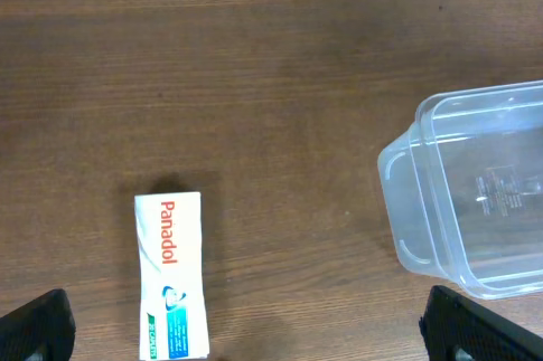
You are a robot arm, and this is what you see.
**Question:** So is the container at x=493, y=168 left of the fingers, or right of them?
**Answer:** From what I can see, right.

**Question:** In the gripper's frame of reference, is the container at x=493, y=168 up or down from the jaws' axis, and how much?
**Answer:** It's 6.6 cm down in the gripper's frame.

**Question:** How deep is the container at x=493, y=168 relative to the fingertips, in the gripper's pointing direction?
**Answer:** That'd be 23.7 cm.

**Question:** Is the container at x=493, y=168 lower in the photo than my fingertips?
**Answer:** No.

